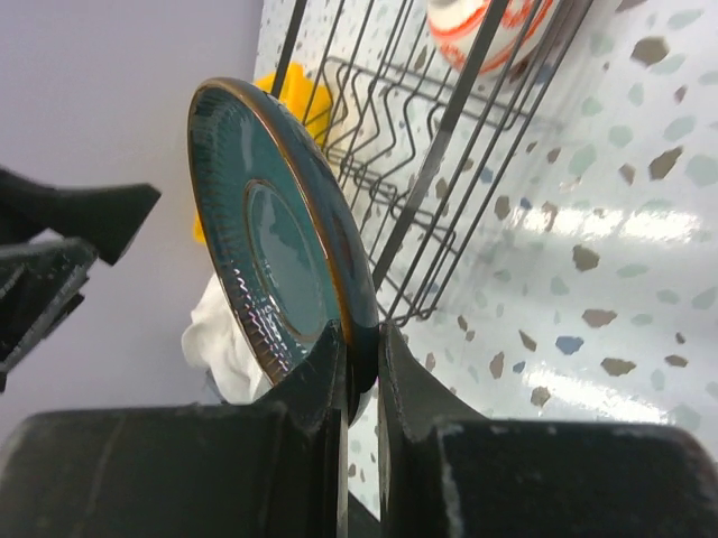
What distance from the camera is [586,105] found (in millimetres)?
288

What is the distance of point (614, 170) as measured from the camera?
271mm

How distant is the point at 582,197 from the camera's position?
0.29 metres

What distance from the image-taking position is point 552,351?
0.29 m

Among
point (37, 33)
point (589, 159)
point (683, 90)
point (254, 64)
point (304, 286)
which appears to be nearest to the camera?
point (304, 286)

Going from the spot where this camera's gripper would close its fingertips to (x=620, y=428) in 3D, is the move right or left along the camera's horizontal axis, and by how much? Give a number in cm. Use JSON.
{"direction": "right", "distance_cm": 2.1}

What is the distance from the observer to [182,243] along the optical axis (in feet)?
2.71

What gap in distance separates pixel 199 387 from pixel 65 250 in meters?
0.74

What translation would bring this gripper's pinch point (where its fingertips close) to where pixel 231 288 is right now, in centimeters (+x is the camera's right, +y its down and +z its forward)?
(-6.9, -1.1, 7.8)

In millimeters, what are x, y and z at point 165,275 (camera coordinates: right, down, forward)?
(-378, -1, 820)

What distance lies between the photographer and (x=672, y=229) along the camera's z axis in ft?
0.80

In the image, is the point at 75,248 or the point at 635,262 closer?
the point at 75,248

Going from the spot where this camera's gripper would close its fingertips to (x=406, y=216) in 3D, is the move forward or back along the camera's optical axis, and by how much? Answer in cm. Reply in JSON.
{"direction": "forward", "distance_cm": 10.4}

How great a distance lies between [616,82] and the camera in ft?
0.90

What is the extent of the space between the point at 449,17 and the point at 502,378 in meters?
0.26

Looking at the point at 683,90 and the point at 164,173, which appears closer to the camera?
the point at 683,90

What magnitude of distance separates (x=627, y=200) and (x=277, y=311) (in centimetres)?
21.5

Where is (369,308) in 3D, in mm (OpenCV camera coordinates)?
(0, 9, 119)

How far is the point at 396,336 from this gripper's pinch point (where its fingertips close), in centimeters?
2.7

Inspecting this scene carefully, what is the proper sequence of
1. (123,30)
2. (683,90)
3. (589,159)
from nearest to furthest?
1. (683,90)
2. (589,159)
3. (123,30)

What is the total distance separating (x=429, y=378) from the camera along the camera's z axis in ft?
0.30

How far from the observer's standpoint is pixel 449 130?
23.3 centimetres

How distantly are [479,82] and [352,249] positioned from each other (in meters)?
0.31

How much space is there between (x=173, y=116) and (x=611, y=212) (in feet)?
2.48

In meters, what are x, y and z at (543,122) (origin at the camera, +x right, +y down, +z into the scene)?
(0.126, -0.110, 0.314)

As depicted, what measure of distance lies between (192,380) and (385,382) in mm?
888

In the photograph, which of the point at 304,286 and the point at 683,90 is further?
the point at 683,90
